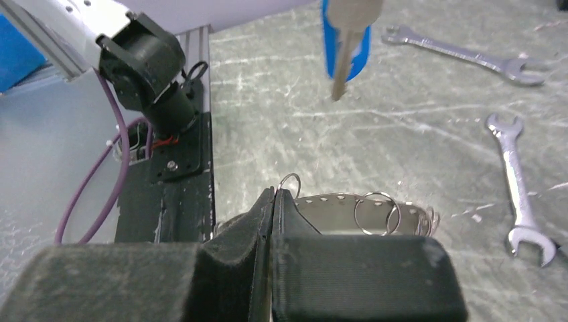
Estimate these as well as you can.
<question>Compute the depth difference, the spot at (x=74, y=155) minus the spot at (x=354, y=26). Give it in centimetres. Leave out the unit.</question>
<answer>33.7</answer>
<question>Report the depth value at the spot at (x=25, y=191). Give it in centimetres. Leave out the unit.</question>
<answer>42.1</answer>
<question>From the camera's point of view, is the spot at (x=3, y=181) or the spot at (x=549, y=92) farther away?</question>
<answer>spot at (x=3, y=181)</answer>
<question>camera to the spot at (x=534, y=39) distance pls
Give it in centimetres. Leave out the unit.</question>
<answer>39.6</answer>
